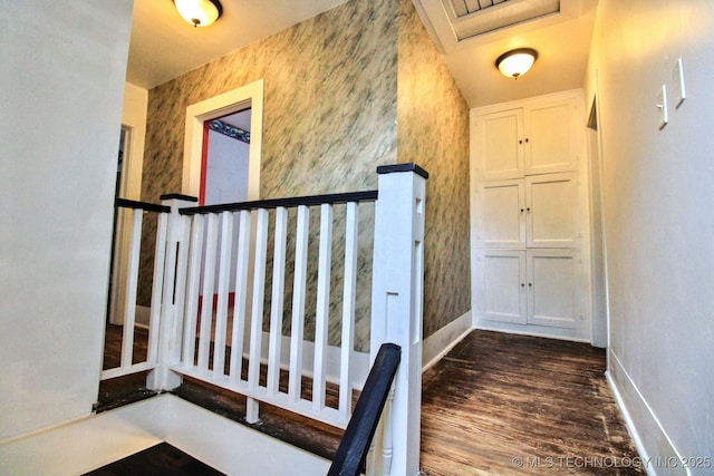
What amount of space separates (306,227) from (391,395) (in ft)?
2.33

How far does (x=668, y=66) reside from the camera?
1001 millimetres

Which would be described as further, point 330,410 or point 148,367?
point 148,367

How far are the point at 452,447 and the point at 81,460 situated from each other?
5.29 feet

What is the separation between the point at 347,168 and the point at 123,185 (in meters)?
2.63

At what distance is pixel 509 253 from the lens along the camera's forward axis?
3.31 m

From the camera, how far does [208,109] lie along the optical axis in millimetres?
2873

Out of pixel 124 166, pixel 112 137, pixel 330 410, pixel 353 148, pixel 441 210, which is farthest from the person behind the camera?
pixel 124 166

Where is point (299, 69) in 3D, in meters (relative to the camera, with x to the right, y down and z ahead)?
(-0.44, -1.29, 2.37)

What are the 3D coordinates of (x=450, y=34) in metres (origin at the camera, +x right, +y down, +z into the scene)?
(0.73, -1.60, 2.42)

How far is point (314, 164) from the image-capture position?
223 cm

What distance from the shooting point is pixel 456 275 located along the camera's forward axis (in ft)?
9.91

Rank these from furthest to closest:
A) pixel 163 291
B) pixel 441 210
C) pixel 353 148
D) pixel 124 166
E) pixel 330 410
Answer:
pixel 124 166 → pixel 441 210 → pixel 353 148 → pixel 163 291 → pixel 330 410

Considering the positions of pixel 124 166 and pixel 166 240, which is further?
pixel 124 166

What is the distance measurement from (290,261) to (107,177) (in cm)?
118

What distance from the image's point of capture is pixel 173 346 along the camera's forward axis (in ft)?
5.62

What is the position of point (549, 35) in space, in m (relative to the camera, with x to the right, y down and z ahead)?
(1.50, -1.58, 2.40)

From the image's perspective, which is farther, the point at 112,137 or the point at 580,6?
the point at 580,6

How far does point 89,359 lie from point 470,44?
3.20 m

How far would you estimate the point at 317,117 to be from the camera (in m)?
2.25

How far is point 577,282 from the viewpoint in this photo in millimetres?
3004

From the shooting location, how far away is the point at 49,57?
1.27m

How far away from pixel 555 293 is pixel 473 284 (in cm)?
78
